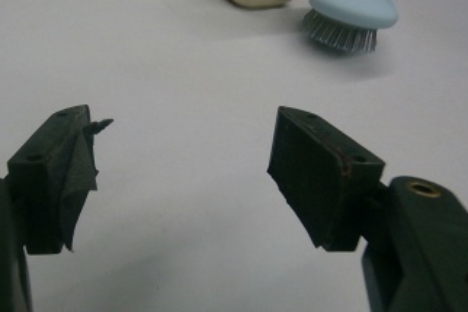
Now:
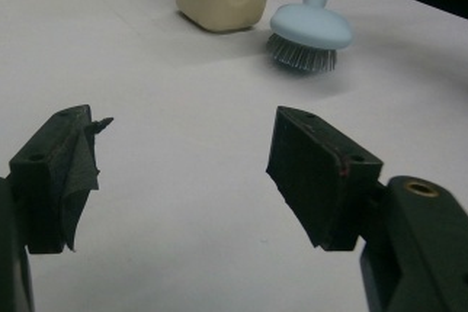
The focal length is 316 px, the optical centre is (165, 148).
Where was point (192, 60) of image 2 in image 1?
[224, 35]
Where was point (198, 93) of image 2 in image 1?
[230, 69]
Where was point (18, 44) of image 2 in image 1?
[48, 12]
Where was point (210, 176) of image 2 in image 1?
[243, 153]
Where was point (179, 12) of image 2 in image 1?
out of view
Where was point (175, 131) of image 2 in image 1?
[207, 106]
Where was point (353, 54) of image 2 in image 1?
[393, 36]
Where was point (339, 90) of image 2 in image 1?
[377, 73]
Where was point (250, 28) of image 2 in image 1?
[284, 5]
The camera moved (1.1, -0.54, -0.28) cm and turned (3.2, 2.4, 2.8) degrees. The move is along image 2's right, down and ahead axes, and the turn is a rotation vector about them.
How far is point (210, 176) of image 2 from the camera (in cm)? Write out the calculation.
In image 1: (243, 153)
Lens distortion: small
With the camera's turn undone = (243, 153) rotated by (-3.2, -2.4, -2.8) degrees = (230, 167)
Disparity in x = 230 − 210 = 20 px
Pixels from centre = 230 − 165 = 65 px
Depth = (focal length × move right − pixels from centre × move ahead) ÷ disparity = (316 × 1.1 − 65 × (-0.28)) ÷ 20 = (347.6 − (-18.2)) ÷ 20 = 365.8 ÷ 20 = 18.3 cm
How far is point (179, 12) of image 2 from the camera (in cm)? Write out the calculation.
In image 1: out of view, so can't triangulate
Depth by eye ≈ 36.7 cm
